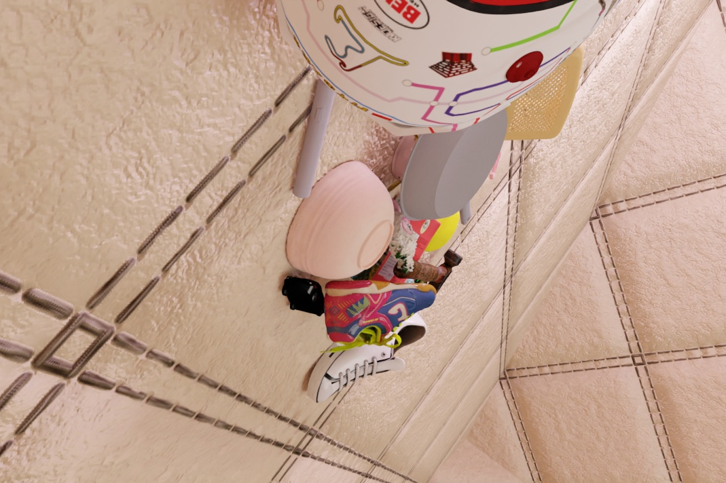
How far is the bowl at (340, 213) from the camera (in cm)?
74.9
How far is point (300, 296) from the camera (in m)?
0.761
